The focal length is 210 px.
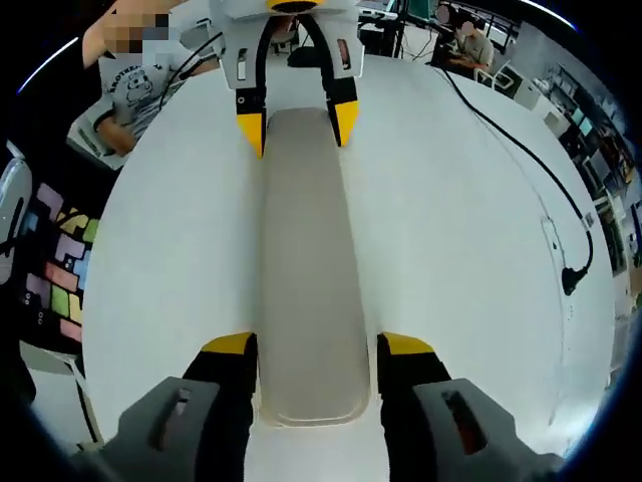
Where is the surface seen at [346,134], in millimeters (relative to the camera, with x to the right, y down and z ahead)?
(25, -96, 172)

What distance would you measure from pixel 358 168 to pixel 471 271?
0.428ft

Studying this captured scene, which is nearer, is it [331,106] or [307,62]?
[331,106]

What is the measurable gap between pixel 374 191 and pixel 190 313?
0.171m

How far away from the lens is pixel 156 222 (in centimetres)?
15.7

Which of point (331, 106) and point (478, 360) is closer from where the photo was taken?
point (478, 360)

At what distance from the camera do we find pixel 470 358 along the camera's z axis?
4.27 inches

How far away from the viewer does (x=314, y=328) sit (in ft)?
0.296

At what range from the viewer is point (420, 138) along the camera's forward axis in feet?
0.645

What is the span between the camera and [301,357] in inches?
3.27

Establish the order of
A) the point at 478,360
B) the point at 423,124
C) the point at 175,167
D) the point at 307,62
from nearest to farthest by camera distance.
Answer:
the point at 478,360, the point at 175,167, the point at 423,124, the point at 307,62

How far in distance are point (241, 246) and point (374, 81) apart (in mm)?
314

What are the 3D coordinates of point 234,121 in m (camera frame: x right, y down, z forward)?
(-0.103, -0.146, 0.212)

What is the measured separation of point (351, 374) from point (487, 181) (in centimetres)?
23.6

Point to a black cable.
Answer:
(549, 172)

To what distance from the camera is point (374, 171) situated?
6.83 inches

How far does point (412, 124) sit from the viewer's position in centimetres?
20.7

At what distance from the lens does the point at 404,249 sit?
0.473 feet
